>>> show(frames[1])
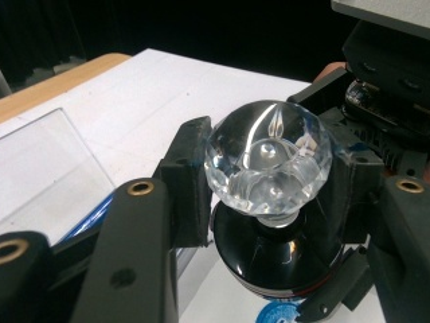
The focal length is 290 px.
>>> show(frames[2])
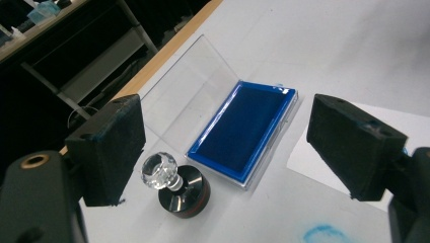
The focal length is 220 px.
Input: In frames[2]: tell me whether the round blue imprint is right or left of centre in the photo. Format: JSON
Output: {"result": "right"}
